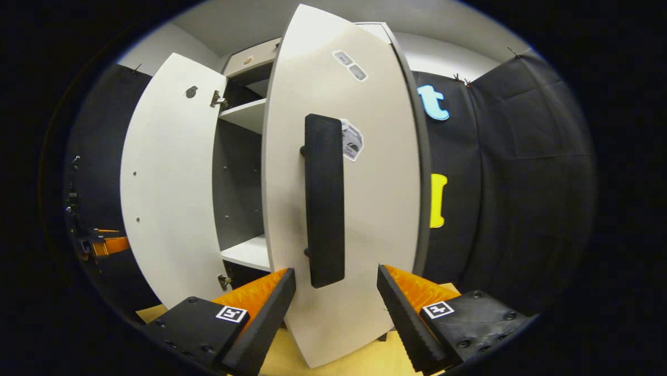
Taking depth into account, the surface at x=212, y=267 and the surface at x=446, y=216 are 103.5 centimeters apart.
From the lens, the surface at x=236, y=203 is about 50.4 centimeters away.
Looking through the camera, the surface at x=212, y=267 is about 35.5 centimeters away.
The distance from the surface at x=236, y=203 to the surface at x=259, y=200 is 13.4 centimeters.
The distance from the camera to the surface at x=243, y=174 is 54.8 centimeters.
